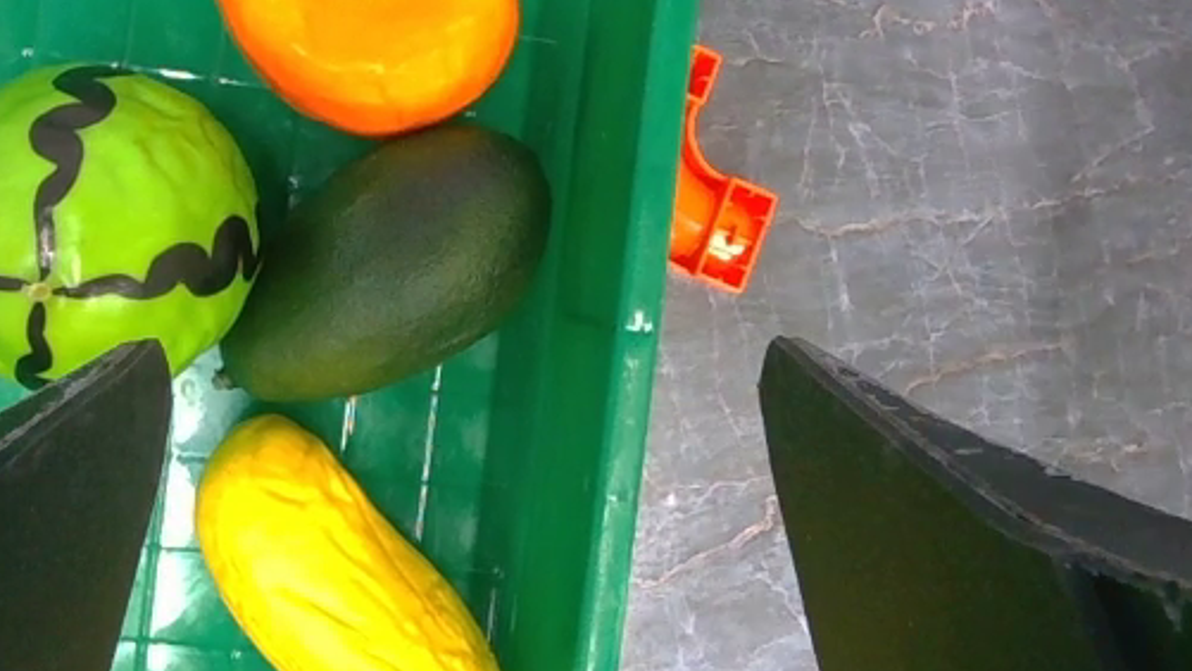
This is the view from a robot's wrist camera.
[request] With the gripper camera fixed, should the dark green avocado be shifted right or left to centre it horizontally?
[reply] right
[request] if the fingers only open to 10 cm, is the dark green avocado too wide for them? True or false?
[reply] false
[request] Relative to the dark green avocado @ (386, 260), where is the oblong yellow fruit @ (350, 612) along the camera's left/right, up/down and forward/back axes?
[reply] left: 1.0 cm, then down: 8.9 cm, then forward: 0.7 cm
